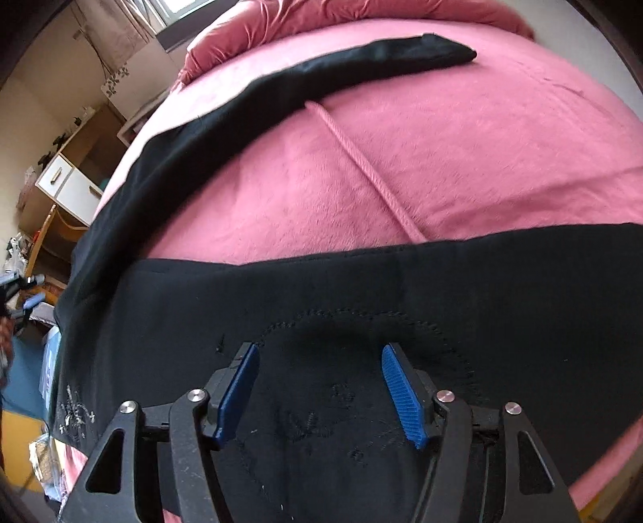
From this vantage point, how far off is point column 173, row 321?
around 15.4 centimetres
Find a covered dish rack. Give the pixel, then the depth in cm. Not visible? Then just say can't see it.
can't see it
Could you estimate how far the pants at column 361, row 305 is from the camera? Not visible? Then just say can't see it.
around 12.5 centimetres
